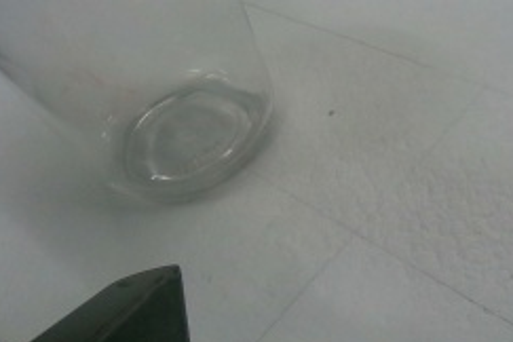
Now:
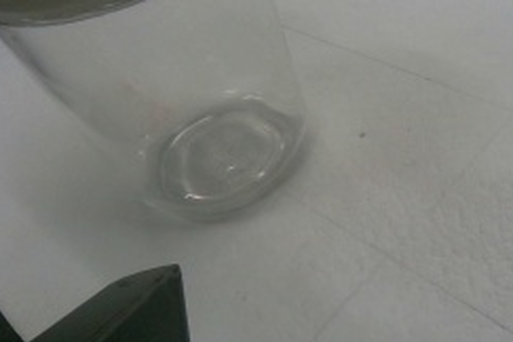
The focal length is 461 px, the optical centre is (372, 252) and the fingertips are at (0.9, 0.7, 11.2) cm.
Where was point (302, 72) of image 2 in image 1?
[268, 51]
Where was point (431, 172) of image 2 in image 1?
[400, 148]
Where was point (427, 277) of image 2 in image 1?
[394, 253]
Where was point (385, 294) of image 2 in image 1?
[352, 271]
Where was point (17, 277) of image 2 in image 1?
out of view
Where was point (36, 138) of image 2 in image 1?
out of view
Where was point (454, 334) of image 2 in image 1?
[422, 309]
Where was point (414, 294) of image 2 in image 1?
[381, 270]
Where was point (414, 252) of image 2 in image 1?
[382, 228]
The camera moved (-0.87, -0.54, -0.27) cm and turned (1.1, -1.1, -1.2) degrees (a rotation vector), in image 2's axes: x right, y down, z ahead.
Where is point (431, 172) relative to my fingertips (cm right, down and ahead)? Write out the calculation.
Match in image 1: (400, 148)
Lens distortion: small
Corrected for the turn = (400, 148) rotated by (-1.1, 1.1, 1.2) degrees = (411, 158)
Disparity in x = 411 - 431 = -20 px
Pixels from centre = 411 - 372 = 39 px
Depth = (focal length * move right - pixels from centre * move ahead) / disparity = (461 * (-0.87) - 39 * (-0.27)) / (-20) = (-401.07 - (-10.53)) / (-20) = -390.54 / (-20) = 19.5 cm
Right of the camera = (x - centre x) * depth / focal length = (431 - 372) * 19.5 / 461 = 2.5 cm
Down from the camera = (y - centre y) * depth / focal length = (172 - 252) * 19.5 / 461 = -3.4 cm
Offset = (right, down, depth) - fingertips = (2.5, -3.4, 19.5) - (0.9, 0.7, 11.2) = (1.6, -4.1, 8.3) cm
Between the fingers? no
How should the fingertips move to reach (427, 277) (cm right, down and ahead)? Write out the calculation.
Match in image 1: (394, 253)
Lens distortion: small
Corrected for the turn = (394, 253) rotated by (-1.1, 1.1, 1.2) degrees = (403, 262)
Disparity in x = 403 - 427 = -24 px
Pixels from centre = 403 - 372 = 31 px
Depth = (focal length * move right - pixels from centre * move ahead) / disparity = (461 * (-0.87) - 31 * (-0.27)) / (-24) = (-401.07 - (-8.37)) / (-24) = -392.7 / (-24) = 16.4 cm
Right of the camera = (x - centre x) * depth / focal length = (427 - 372) * 16.4 / 461 = 2.0 cm
Down from the camera = (y - centre y) * depth / focal length = (277 - 252) * 16.4 / 461 = 0.9 cm
Offset = (right, down, depth) - fingertips = (2.0, 0.9, 16.4) - (0.9, 0.7, 11.2) = (1.1, 0.2, 5.2) cm
Between the fingers? no
